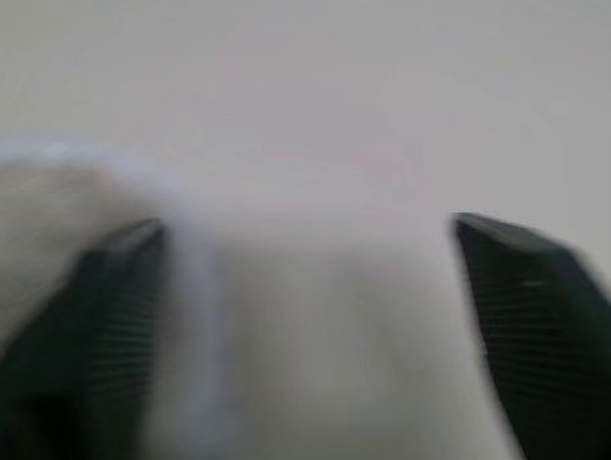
In this photo, of the spot at pixel (596,289) and the spot at pixel (329,320), the more distant one is the spot at pixel (329,320).
The scene depth at the spot at pixel (163,233) is 98 millimeters.
Measured from the camera, the spot at pixel (20,206) is 110 millimeters away.
The depth of the spot at pixel (130,221) is 106 millimeters.
The distance between the lens and the spot at pixel (606,328) is 69 millimeters.
Along the camera's viewing axis, the spot at pixel (321,308) is 122 millimeters out.
